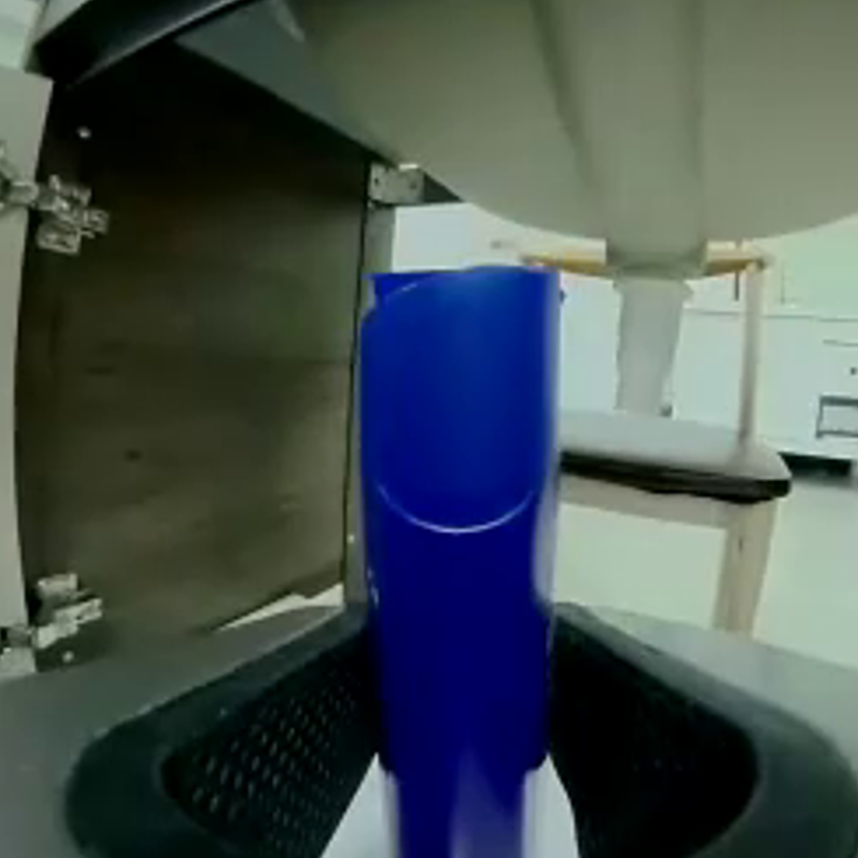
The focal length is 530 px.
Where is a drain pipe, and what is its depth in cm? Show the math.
Location: (656, 330)
Opposite edges: (651, 274), (651, 411)
Apparent span = 411 - 274 = 137 px
Actual span ~ 8.8 cm
Distance = focal length * actual span / apparent span = 530 * 8.8 / 137 = 34.0 cm
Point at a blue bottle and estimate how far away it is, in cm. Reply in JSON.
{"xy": [460, 593], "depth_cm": 8.4}
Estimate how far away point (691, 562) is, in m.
1.296
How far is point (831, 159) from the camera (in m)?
0.246
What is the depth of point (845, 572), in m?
1.163
